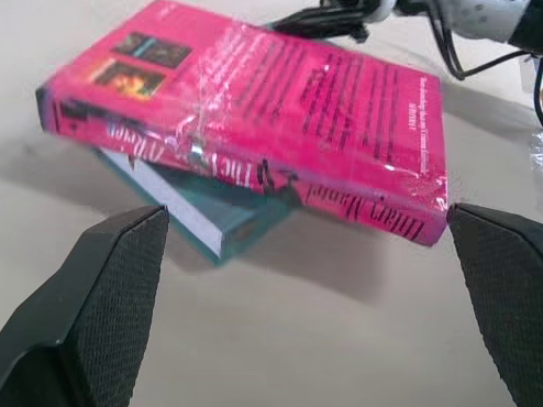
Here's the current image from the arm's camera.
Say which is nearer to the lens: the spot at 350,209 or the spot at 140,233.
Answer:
The spot at 140,233
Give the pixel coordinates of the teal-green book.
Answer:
212,217
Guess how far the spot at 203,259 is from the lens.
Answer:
9.8 in
